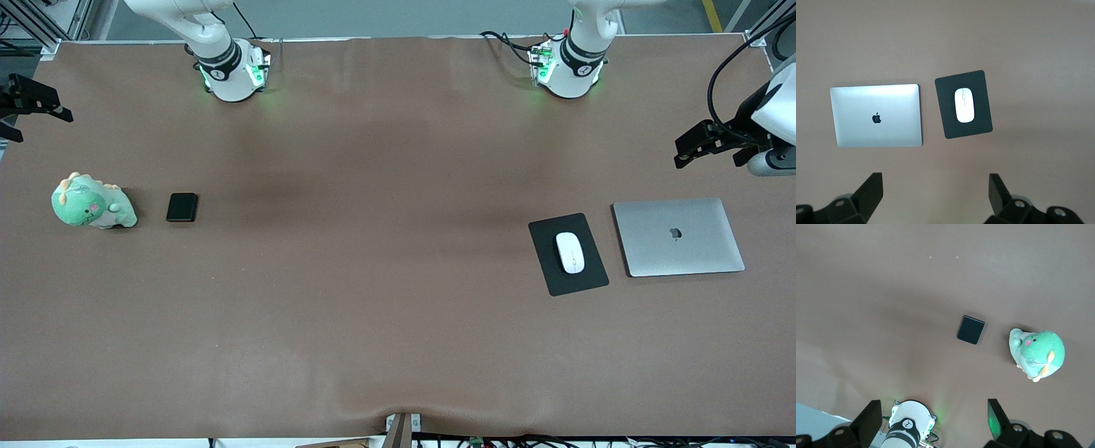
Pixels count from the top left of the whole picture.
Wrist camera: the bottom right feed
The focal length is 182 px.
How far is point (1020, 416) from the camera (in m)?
0.69
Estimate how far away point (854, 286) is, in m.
0.63
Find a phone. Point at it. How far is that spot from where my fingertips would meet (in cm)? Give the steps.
Where the fingertips would meet: at (934, 402), depth: about 16.4 cm
Phone: at (971, 330), depth: about 60.5 cm
Ahead = object depth - fingertip depth = 60.5 - 16.4 = 44.1 cm
Right of the fingertips: about 9.5 cm
Down from the fingertips: about -8.2 cm
Distance = sqrt(ahead^2 + right^2 + down^2) = sqrt(44.1^2 + 9.5^2 + (-8.2)^2) = 45.9 cm
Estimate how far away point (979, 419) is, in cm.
72.1
